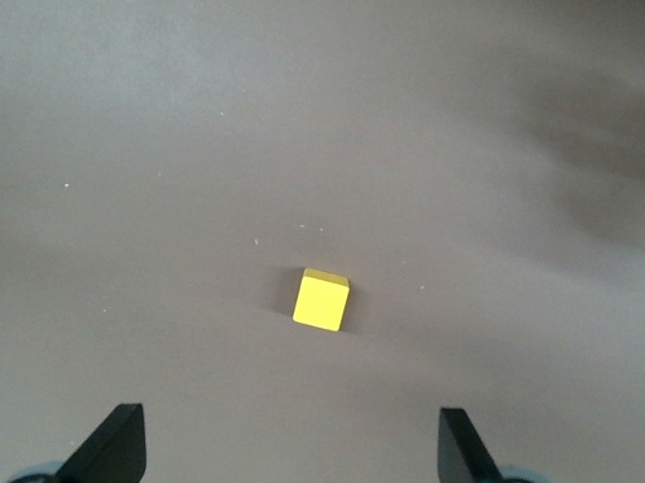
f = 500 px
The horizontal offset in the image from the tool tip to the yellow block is 0.007 m to the right.
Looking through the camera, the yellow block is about 0.527 m away.
